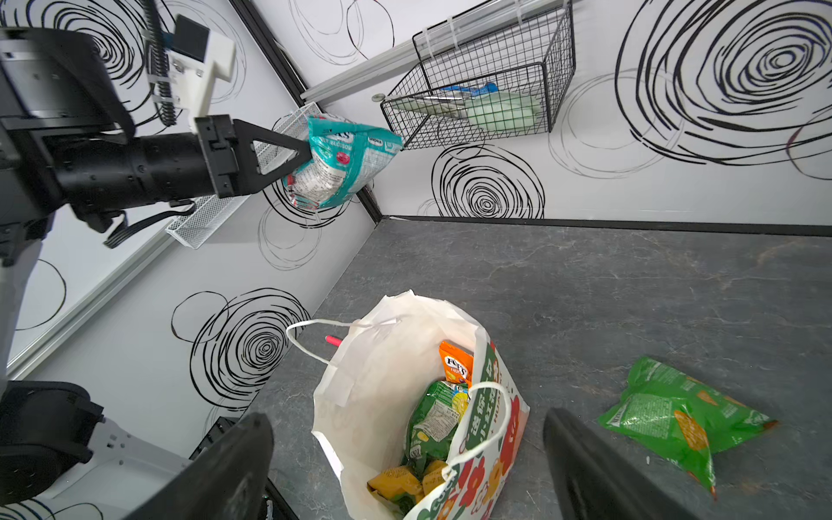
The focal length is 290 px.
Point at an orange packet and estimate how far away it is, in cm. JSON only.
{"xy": [457, 358], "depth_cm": 43.1}
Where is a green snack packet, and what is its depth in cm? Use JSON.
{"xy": [434, 419], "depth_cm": 42.8}
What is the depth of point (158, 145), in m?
0.255
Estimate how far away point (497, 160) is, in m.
0.690
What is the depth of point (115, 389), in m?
0.603
